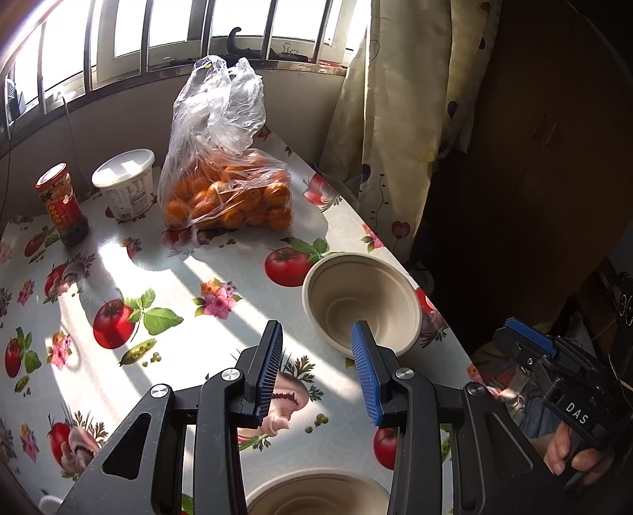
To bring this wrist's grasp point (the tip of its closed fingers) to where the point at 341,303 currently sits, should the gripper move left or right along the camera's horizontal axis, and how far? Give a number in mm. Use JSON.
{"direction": "right", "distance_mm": 32}

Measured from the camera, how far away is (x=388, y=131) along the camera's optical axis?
1.336 feet

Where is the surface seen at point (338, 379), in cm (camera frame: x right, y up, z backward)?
(2.5, -11.8, -23.4)

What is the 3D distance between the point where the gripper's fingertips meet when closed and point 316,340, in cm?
13.7

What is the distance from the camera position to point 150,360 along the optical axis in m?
0.203

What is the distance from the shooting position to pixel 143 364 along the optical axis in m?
0.198

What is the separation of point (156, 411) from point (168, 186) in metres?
0.315

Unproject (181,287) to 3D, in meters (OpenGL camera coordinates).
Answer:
(-0.164, -0.026, -0.269)

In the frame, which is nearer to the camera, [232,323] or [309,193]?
[232,323]

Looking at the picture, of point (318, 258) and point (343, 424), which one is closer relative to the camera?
point (343, 424)

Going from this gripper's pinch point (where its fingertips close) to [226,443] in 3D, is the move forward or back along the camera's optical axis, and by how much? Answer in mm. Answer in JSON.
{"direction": "back", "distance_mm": 82}

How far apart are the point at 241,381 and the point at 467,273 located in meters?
0.960

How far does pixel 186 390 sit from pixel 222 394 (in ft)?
0.057

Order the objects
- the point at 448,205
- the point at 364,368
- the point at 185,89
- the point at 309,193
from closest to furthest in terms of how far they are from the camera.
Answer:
the point at 364,368 < the point at 185,89 < the point at 309,193 < the point at 448,205

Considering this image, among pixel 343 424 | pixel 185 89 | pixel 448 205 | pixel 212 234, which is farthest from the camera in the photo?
pixel 448 205

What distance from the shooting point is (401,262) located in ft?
1.835

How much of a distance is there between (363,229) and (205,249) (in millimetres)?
230

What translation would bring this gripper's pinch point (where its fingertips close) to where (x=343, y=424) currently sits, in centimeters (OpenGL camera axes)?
(2.9, -12.2, -7.3)

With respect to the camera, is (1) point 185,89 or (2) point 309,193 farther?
(2) point 309,193

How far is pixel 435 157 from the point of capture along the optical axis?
0.416 m

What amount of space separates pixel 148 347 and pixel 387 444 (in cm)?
27.3

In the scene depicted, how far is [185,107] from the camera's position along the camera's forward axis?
0.754 ft

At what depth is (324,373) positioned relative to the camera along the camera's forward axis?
236mm

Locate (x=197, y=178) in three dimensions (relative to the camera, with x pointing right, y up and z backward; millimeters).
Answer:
(-165, 123, -299)

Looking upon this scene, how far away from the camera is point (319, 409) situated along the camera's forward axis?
211 millimetres

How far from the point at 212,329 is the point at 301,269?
0.454 feet

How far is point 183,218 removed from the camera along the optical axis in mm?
300
